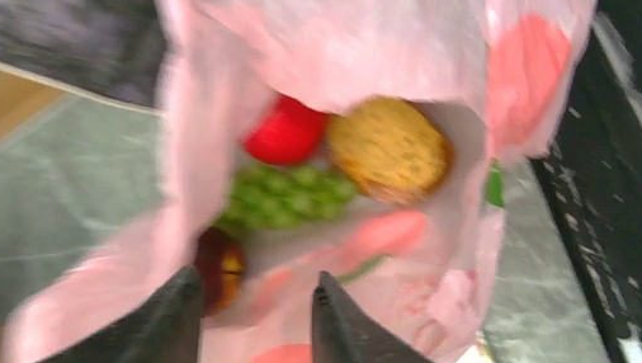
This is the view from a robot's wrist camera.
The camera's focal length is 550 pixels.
Are the camera and pixel <517, 347> separated by more than 9 inches?
[A] Yes
[B] No

A

Are the camera and pixel <397, 156> separated by more than 30 inches?
[A] Yes
[B] No

B

Are the camera and the apple seen at <286, 131> separated by more than 7 inches?
[A] No
[B] Yes

B

Are the camera and pixel <267, 152> separated by more than 40 inches?
[A] Yes
[B] No

B

